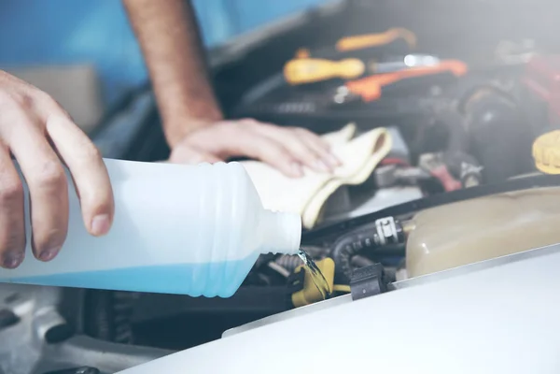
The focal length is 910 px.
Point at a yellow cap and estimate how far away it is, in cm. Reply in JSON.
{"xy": [310, 286], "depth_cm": 72.9}
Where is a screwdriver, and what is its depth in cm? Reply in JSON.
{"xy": [349, 67], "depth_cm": 120.4}
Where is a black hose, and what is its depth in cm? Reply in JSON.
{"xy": [363, 242], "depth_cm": 77.2}
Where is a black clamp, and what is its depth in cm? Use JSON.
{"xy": [368, 281], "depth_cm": 67.3}
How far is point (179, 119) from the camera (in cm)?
111.1
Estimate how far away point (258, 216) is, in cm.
69.8
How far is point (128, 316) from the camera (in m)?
0.80
